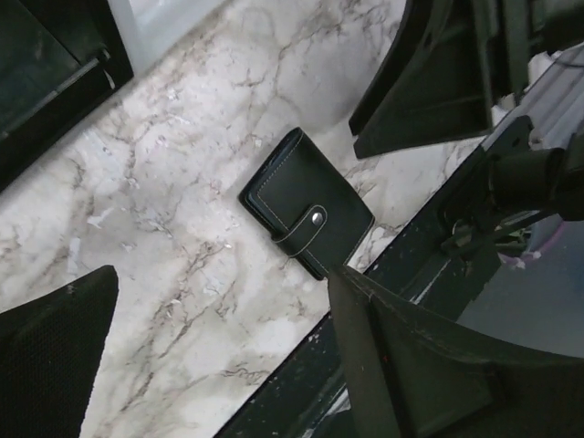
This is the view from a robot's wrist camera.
<question>Would lining up on the card holder near (298, 196) mean heading right? Return a boolean.</question>
<answer>True</answer>
<question>Quick check: fingertips to the card holder near (298, 196), along the approach axis, how far? Report lengths in inches. Leave out the unit.</question>
<answer>4.9</answer>
